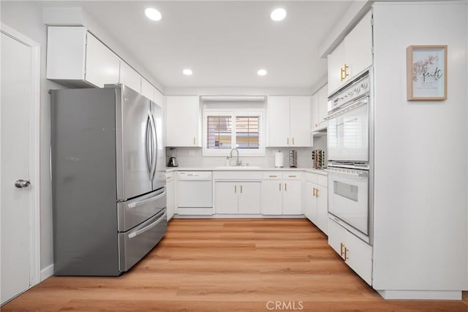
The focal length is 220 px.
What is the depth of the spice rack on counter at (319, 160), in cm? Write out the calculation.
Opposite edges: (318, 149), (318, 169)
Actual size ≈ 35.9 cm
Apparent size = 169 − 149 = 20 px
Distance from the camera = focal length × actual size ÷ apparent size = 220 × 35.9 ÷ 20 = 394.9 cm
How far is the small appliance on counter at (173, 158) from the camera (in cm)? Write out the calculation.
Opposite edges: (172, 147), (172, 167)
Actual size ≈ 39.7 cm
Apparent size = 167 − 147 = 20 px
Distance from the camera = focal length × actual size ÷ apparent size = 220 × 39.7 ÷ 20 = 436.7 cm
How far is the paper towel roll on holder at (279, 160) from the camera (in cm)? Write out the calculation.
Opposite edges: (278, 151), (278, 167)
Actual size ≈ 32.2 cm
Apparent size = 167 − 151 = 16 px
Distance from the camera = focal length × actual size ÷ apparent size = 220 × 32.2 ÷ 16 = 442.8 cm
